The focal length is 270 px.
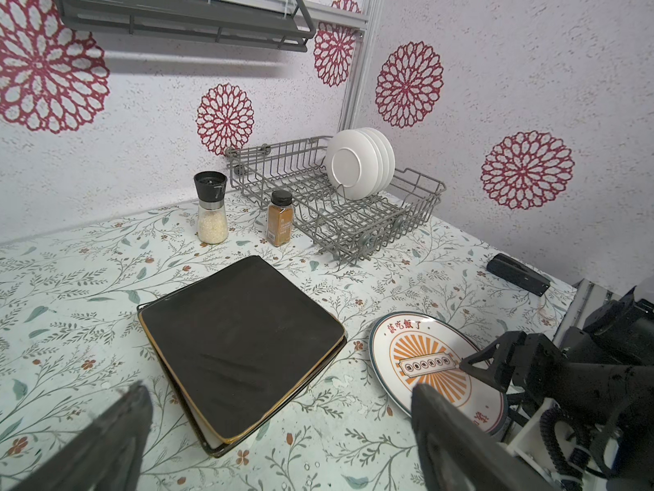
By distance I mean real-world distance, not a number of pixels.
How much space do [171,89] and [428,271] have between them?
2.218 feet

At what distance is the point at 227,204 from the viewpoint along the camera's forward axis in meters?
0.685

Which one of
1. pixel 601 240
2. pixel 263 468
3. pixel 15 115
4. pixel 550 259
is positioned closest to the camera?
pixel 263 468

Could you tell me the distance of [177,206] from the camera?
632 mm

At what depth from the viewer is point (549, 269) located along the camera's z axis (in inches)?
29.88

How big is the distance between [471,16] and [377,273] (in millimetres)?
628

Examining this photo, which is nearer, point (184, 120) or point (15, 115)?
point (15, 115)

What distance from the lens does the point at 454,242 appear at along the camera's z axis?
2.449 feet

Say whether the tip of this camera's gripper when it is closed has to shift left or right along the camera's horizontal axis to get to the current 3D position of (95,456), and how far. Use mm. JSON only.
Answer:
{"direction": "left", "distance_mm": 35}

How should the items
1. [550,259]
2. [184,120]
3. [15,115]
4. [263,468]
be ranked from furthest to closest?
[550,259]
[184,120]
[15,115]
[263,468]

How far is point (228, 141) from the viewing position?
726mm

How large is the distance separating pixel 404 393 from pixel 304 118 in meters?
0.777

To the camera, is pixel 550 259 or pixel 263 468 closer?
pixel 263 468

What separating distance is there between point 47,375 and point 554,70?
1018 mm

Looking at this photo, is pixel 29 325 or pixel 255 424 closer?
pixel 255 424

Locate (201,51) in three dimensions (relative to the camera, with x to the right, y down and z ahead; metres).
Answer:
(-0.283, -0.408, 0.577)

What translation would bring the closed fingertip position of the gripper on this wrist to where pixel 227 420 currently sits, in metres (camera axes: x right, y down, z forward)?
(-0.082, 0.109, 0.163)

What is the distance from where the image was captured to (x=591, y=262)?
708 millimetres

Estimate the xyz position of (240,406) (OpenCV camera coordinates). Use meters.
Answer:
(-0.089, 0.154, 0.272)

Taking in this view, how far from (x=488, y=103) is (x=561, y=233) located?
33.3cm

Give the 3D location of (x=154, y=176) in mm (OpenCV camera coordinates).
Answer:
(-425, -159, 617)

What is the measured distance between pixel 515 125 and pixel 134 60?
85.4cm

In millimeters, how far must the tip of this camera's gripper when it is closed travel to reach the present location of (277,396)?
226

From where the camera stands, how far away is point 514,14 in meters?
0.666

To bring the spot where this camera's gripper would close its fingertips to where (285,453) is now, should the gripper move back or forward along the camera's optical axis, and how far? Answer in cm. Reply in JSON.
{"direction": "forward", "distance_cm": 20.8}

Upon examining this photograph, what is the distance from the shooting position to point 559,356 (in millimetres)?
338

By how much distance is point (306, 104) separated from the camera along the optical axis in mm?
862
